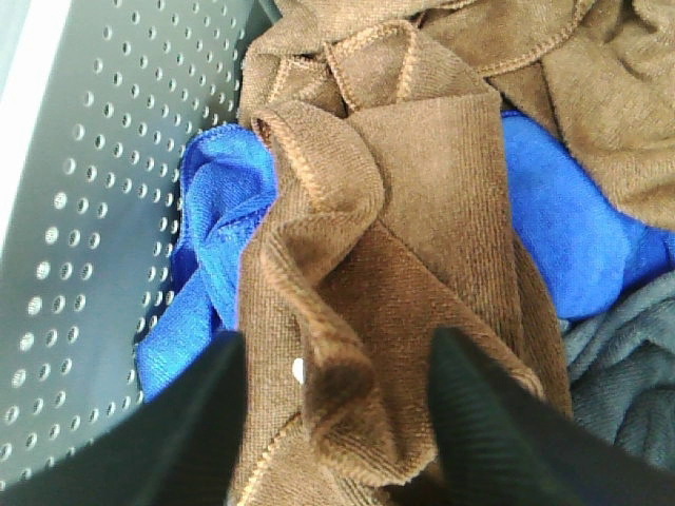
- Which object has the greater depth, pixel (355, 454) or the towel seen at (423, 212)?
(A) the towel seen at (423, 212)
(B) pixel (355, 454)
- A
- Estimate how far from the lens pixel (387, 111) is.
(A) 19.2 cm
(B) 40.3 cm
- A
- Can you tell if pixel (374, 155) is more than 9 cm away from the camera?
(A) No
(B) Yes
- B
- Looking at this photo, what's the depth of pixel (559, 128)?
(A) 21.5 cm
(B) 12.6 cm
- A
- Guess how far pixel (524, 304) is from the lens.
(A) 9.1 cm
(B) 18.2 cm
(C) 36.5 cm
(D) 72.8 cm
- B
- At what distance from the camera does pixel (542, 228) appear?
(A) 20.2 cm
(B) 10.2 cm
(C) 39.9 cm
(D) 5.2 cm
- A
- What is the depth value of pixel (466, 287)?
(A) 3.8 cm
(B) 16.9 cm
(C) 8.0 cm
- B
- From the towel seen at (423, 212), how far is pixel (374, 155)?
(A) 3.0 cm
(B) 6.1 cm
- A
